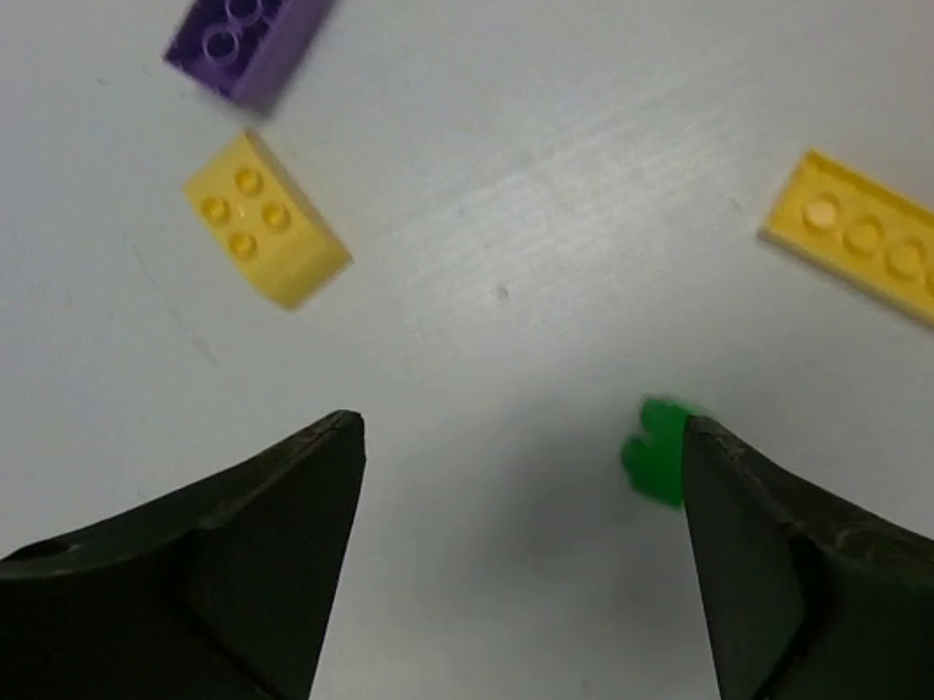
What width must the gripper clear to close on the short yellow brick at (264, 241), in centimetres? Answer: 3.4 centimetres
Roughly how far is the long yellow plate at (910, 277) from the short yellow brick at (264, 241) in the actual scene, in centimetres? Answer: 22.4 centimetres
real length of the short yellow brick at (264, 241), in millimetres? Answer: 58 millimetres
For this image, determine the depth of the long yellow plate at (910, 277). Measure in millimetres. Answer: 232 millimetres
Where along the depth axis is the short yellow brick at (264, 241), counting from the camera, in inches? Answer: 9.6 inches
